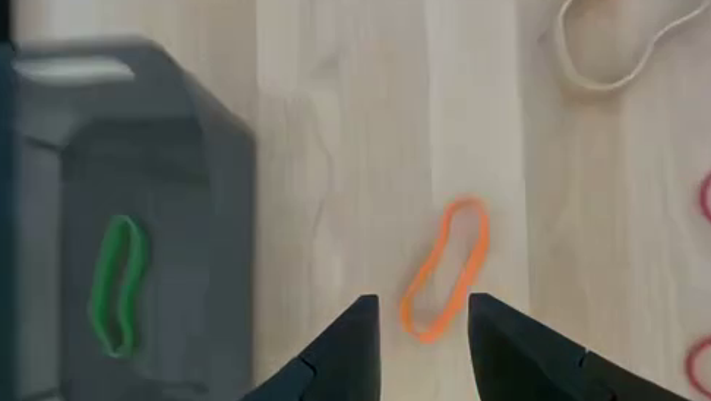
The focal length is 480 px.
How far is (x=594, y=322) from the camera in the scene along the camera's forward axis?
220mm

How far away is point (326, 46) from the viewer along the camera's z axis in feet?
0.844

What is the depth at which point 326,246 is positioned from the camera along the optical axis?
25.0 centimetres

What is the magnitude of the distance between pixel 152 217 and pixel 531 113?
21.2 centimetres

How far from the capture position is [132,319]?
0.270 m

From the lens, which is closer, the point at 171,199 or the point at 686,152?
the point at 686,152

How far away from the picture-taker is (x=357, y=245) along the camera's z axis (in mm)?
247

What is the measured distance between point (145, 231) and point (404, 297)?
0.494ft

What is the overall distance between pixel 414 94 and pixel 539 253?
4.01 inches

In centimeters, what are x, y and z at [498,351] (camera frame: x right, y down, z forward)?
(2.5, 2.7, 8.2)

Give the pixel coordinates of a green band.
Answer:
(117,283)

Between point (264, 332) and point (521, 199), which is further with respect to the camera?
point (264, 332)

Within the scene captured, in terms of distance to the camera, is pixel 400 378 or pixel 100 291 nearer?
pixel 400 378

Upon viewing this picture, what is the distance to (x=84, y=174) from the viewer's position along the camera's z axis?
0.282m

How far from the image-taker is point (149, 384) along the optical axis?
0.867ft

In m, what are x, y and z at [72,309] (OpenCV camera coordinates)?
(-0.164, 0.063, 0.278)

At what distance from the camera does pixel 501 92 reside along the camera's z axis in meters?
0.237

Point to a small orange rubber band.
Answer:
(446,268)

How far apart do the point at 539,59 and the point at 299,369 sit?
215 millimetres

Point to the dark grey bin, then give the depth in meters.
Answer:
[183,177], 0.269 meters
